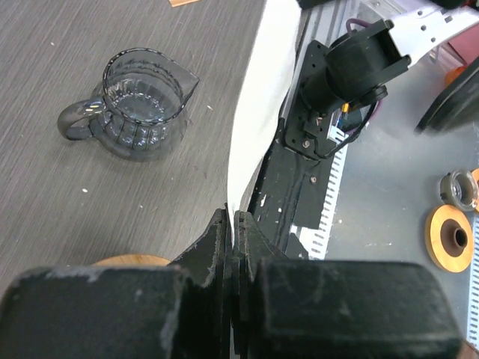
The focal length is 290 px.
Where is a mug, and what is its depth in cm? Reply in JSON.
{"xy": [137, 80], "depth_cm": 34.0}
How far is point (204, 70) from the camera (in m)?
0.40
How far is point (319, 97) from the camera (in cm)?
42.0
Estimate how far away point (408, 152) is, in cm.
53.7
